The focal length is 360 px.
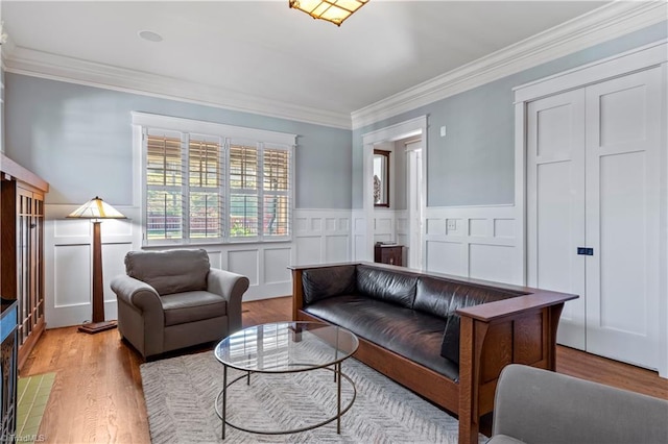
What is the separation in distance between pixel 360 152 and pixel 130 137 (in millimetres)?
3215

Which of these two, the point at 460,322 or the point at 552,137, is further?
the point at 552,137

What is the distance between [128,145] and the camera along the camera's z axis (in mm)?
4238

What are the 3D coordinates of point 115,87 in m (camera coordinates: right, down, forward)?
(-2.50, -1.54, 4.15)

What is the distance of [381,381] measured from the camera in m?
2.52

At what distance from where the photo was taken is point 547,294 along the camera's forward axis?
2189 mm

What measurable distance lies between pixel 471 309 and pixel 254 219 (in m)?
3.77

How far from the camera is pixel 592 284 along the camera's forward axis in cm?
311

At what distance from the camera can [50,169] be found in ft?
12.6

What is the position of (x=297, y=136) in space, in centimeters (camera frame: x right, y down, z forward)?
(-54, -130, 547)

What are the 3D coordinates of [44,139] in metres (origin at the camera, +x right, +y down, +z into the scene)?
(-3.03, -0.87, 3.79)

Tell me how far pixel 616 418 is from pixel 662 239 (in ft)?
7.80

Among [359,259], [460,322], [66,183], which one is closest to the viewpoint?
[460,322]

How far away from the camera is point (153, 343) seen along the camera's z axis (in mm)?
2885

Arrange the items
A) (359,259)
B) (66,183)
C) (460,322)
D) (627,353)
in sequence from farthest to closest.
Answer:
(359,259) > (66,183) > (627,353) > (460,322)

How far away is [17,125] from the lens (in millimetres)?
3668

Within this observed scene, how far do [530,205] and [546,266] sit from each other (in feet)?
1.95

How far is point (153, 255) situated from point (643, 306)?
4216mm

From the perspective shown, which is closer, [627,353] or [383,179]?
[627,353]

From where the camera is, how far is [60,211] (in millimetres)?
3855

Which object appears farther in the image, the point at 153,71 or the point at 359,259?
the point at 359,259

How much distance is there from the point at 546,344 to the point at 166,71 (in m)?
4.48

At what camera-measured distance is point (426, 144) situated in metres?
4.63
